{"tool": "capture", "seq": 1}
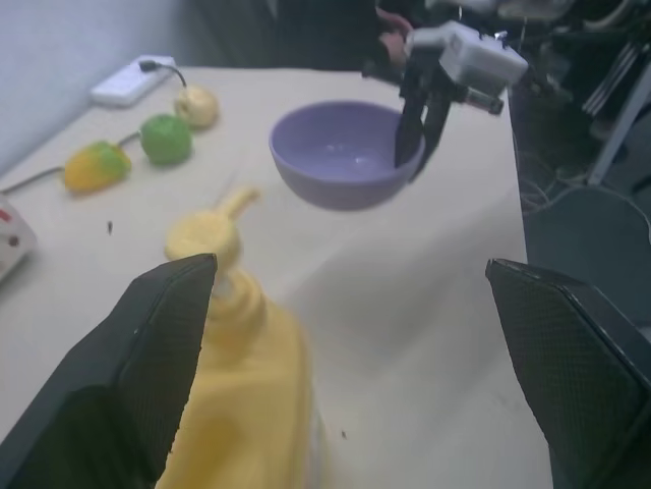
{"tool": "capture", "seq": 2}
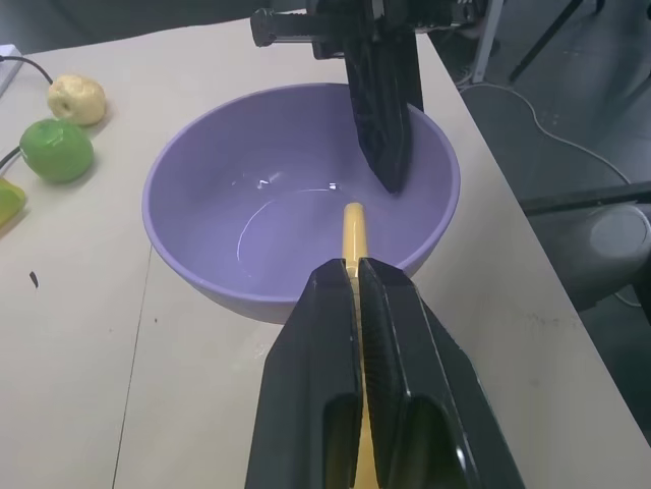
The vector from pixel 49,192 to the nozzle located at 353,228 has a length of 0.46 m.
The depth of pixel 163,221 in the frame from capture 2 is 0.17 m.
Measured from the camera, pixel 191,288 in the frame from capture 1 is 0.08 m away.
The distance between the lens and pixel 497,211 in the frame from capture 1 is 0.47 m.
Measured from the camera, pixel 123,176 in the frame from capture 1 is 0.57 m away.
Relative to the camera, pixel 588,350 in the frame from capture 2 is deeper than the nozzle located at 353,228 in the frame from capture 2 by 0.17 m.
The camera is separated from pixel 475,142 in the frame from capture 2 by 0.44 m.
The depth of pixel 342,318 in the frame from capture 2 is 0.07 m.
